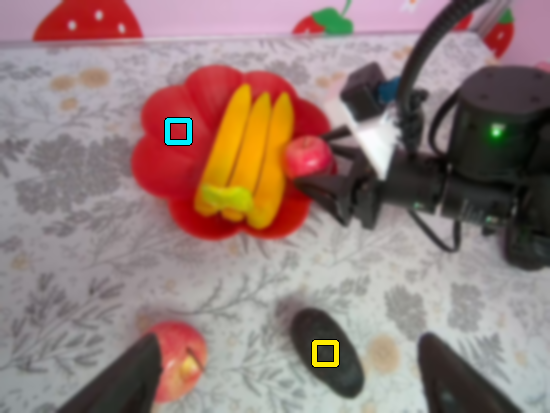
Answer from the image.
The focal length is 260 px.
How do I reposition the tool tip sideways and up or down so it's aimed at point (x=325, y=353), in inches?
1.3 right; 6.1 down

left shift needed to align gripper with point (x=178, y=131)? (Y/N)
Y

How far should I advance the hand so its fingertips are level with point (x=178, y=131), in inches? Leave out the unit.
11.7

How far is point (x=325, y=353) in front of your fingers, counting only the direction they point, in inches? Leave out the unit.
4.1

